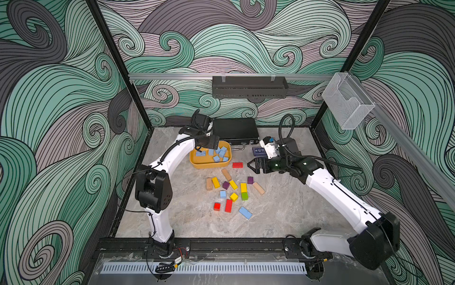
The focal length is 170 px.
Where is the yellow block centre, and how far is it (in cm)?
(232, 184), 94.2 cm
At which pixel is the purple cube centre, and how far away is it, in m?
(226, 185), 0.931 m
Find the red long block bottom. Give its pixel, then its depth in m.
(228, 202), 0.881 m
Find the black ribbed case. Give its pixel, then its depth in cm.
(225, 128), 118.1 cm
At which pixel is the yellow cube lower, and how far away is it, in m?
(234, 197), 0.884 m
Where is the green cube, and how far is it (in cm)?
(245, 196), 90.8 cm
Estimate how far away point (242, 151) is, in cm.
109.4
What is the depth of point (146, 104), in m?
1.130
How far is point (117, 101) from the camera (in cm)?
91.8
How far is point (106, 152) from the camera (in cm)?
83.7
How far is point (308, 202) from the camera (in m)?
0.885
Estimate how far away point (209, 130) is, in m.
0.785
